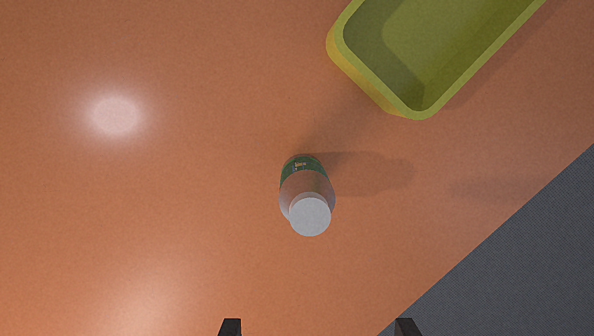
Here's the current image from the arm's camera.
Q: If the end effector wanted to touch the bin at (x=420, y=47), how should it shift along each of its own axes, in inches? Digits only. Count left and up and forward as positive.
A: (-4.4, 5.6, 8.1)
